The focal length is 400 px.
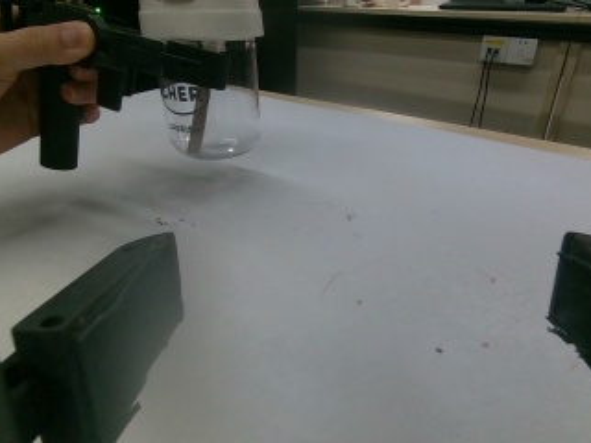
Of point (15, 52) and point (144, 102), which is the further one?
point (144, 102)

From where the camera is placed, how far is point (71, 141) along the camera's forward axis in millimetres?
291

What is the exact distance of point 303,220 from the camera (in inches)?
11.05

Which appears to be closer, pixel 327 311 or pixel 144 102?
pixel 327 311

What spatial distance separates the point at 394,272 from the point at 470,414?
0.09 metres

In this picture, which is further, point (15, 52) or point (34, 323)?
point (15, 52)

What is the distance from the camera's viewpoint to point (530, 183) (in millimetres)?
312

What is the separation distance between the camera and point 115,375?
0.07m

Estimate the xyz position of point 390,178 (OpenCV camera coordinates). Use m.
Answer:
(0.081, -0.037, 0.334)

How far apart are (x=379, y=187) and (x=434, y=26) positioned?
129.9 centimetres

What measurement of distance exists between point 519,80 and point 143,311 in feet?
5.00

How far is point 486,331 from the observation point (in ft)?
0.60

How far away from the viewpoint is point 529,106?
1.31 m

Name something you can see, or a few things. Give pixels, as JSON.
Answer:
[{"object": "clear glass jar", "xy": [211, 106]}]

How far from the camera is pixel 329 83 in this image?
5.576 feet

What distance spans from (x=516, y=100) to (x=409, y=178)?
1249 mm

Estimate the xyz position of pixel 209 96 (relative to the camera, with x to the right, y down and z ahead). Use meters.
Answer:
(-0.058, -0.086, 0.282)

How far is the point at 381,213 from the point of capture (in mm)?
284
